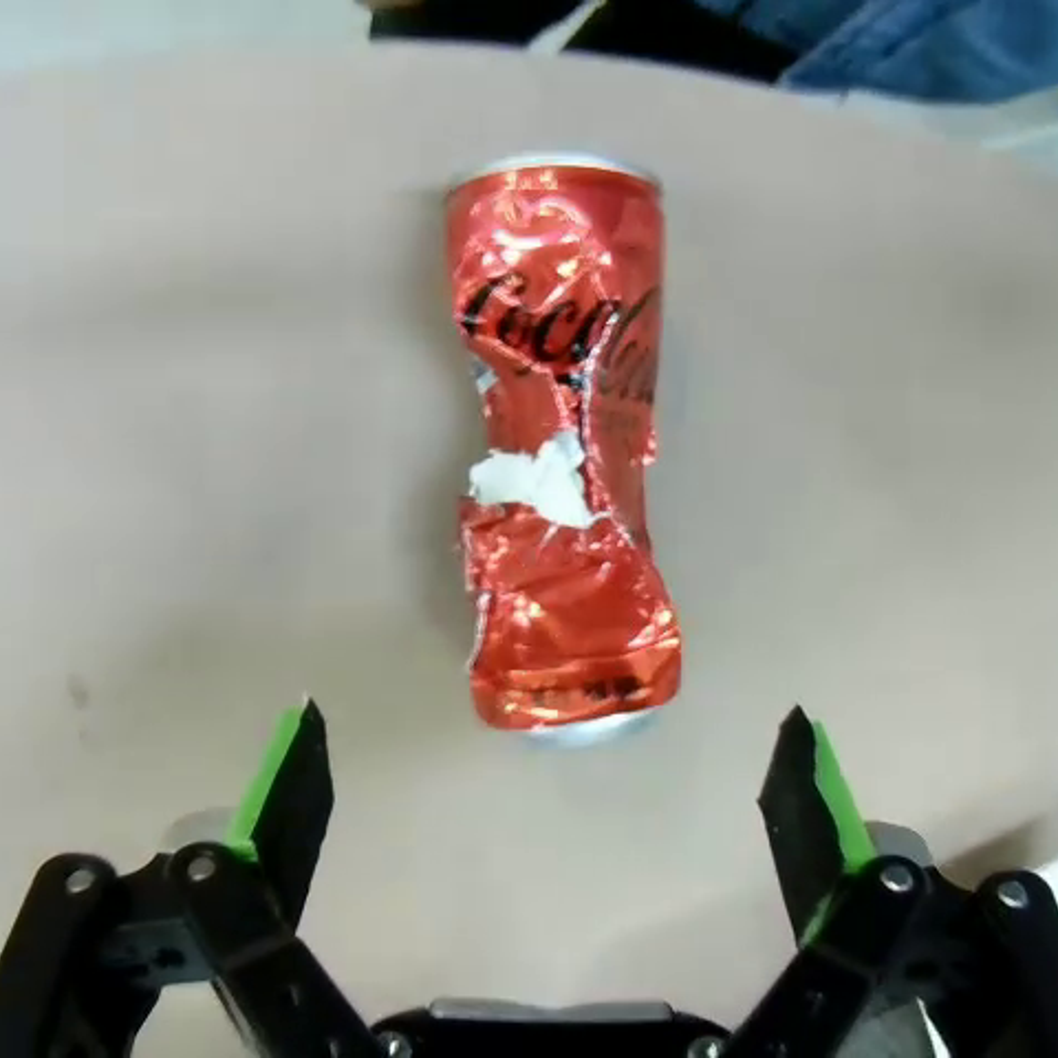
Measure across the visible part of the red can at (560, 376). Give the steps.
Real size ≈ 12.2 cm
Opposite edges: (551, 157), (575, 723)
Size in pixels = sqrt((575 - 551)^2 + (723 - 157)^2) = 567 px
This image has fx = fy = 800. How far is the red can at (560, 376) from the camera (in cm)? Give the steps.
Distance = focal length * real size / size in pixels = 800 * 12.2 / 567 = 17.2 cm
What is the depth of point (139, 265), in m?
0.179
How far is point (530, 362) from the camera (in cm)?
16.3
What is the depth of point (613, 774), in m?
0.233
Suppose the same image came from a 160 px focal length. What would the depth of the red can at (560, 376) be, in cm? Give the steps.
Distance = focal length * real size / size in pixels = 160 * 12.2 / 567 = 3.4 cm
